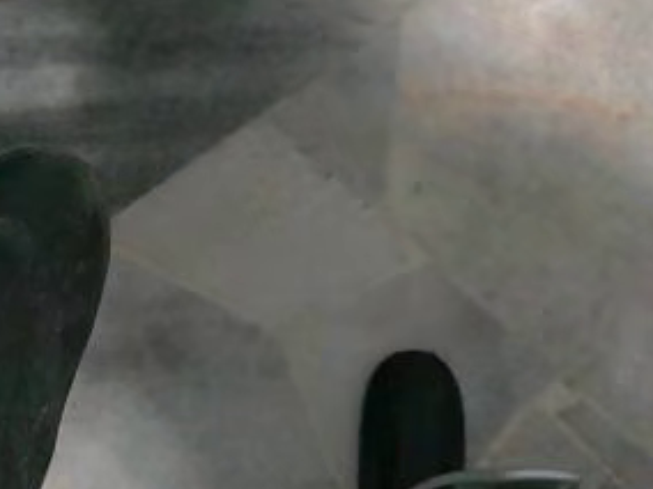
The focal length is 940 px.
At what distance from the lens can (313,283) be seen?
0.679 meters

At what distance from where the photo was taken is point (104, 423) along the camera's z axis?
0.680m

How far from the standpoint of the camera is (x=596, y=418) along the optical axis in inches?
26.00

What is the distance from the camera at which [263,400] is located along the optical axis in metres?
0.674

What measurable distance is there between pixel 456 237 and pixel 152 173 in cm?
22.6

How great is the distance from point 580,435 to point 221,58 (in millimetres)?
370

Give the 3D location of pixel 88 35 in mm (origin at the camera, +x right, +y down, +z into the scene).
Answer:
(-182, -161, 706)

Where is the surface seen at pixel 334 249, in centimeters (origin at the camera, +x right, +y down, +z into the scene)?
(0.7, 0.2, 68.0)

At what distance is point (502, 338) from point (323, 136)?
192 millimetres

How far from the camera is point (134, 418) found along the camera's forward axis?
679 millimetres

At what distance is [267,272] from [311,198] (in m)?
0.061

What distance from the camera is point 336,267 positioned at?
26.72 inches

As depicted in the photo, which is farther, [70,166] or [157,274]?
[157,274]

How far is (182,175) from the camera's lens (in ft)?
2.265

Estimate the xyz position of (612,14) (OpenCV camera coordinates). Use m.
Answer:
(0.214, -0.171, 0.682)

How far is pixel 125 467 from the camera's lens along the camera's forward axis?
0.677 m

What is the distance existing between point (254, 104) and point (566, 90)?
0.757ft

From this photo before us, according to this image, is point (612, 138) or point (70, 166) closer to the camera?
point (70, 166)

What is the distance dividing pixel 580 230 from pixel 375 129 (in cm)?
16.3

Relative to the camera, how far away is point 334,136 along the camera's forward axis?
0.686 meters

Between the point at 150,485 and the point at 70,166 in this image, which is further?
the point at 150,485
